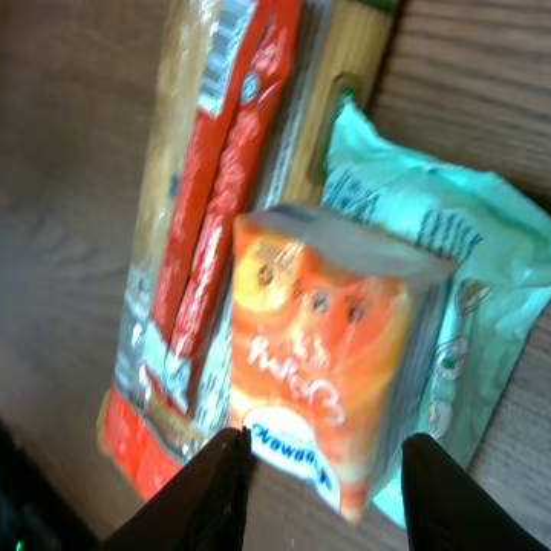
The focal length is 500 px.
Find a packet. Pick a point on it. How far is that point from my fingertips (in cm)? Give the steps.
Where the fingertips would meet: pixel (325, 455), depth ≈ 9.5 cm
Packet: pixel (339, 290), depth ≈ 10.7 cm
Forward = object depth - fingertip depth = 10.7 - 9.5 = 1.2 cm
Right of the fingertips ≈ 0.3 cm
Down from the fingertips ≈ -3.1 cm
Total distance = √(forward² + right² + down²) = √(1.2² + 0.3² + (-3.1)²) = 3.3 cm
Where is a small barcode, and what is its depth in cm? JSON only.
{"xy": [216, 66], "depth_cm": 14.3}
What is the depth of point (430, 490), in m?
0.070
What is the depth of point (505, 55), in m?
0.135
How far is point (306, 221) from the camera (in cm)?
12.4
